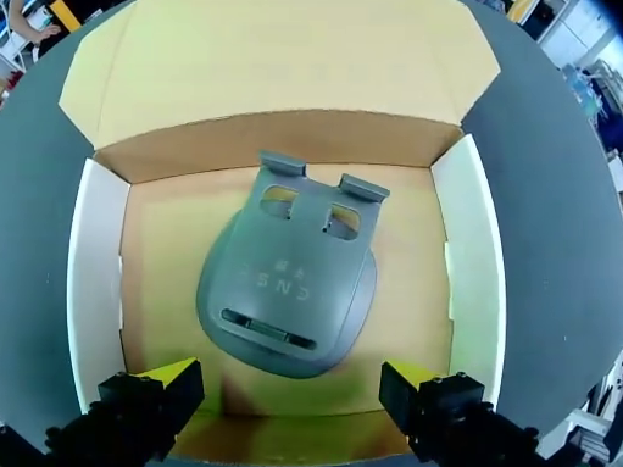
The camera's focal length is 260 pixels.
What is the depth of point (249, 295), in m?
0.10
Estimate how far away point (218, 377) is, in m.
0.12
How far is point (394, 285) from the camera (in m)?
0.12
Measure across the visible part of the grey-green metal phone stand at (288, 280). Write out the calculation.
True size ≈ 8.6 cm
Edge pixels: (259, 368), (321, 183)
Size in the image = √((321 − 259)² + (368 − 183)²) = 195 px
